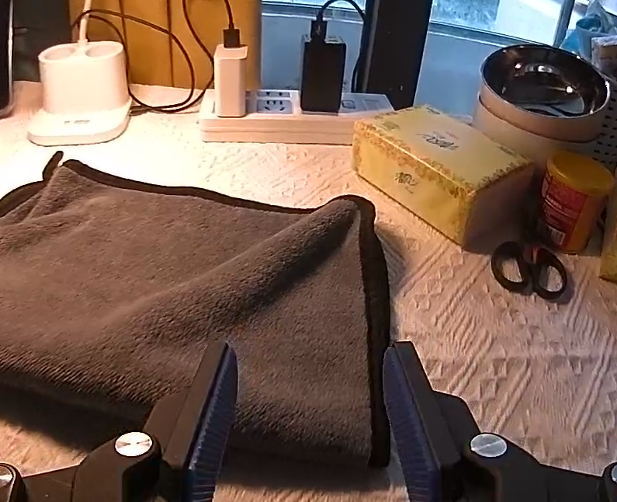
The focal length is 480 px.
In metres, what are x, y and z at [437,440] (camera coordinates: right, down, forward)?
(0.023, 0.035, 0.081)

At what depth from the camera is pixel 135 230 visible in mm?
311

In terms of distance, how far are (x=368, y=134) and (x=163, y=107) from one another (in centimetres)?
23.0

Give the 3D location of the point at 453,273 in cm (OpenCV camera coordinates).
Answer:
(9.8, 1.5, 31.5)

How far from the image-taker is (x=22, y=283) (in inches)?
10.11

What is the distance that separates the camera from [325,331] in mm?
255

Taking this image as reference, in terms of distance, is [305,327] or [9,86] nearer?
[305,327]

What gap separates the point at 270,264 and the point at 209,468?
19.6cm

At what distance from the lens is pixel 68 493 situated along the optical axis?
70 millimetres

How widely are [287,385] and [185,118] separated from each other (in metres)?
0.333

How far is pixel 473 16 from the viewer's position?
214.9 centimetres

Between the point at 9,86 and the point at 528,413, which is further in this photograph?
the point at 9,86

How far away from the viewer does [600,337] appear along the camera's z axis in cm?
27.1

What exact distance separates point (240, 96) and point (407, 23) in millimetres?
257

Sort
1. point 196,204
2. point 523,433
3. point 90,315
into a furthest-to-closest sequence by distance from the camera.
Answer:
point 196,204 > point 90,315 > point 523,433

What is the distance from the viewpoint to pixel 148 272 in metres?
0.281

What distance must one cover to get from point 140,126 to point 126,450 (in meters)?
0.423

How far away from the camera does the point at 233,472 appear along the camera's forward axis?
199mm

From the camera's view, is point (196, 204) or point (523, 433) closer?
point (523, 433)

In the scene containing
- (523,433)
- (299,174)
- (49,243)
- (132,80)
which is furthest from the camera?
(132,80)

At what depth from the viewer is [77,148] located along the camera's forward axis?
40.7cm

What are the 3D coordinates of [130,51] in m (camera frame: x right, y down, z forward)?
(-0.196, -0.217, 0.468)

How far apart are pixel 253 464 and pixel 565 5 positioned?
7.578 feet
